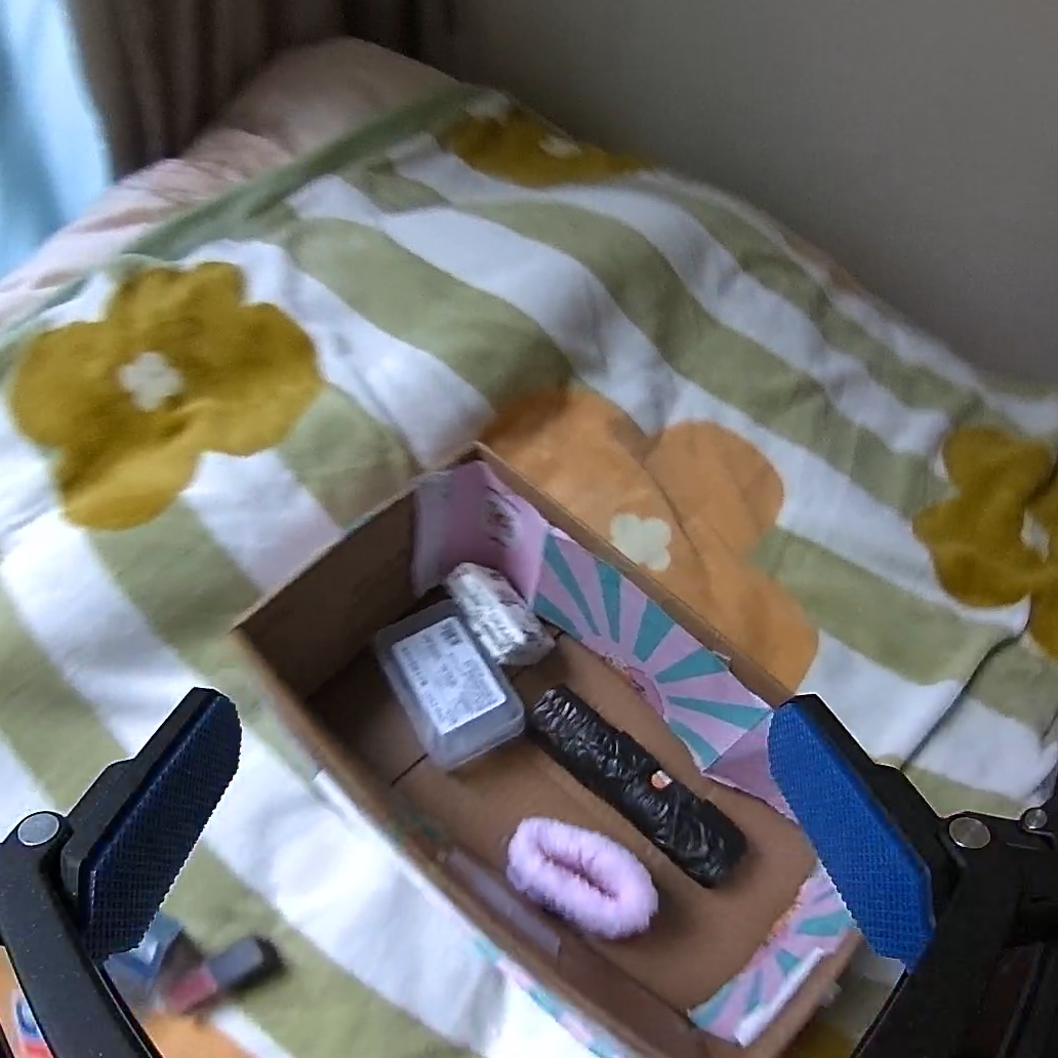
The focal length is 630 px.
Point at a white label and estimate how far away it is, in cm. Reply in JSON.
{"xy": [446, 669], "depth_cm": 34.9}
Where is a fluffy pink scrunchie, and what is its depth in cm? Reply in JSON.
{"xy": [577, 873], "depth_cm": 27.8}
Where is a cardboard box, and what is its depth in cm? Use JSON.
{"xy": [310, 637], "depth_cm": 33.4}
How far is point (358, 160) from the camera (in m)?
0.612
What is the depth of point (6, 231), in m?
0.633
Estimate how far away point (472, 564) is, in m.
0.379
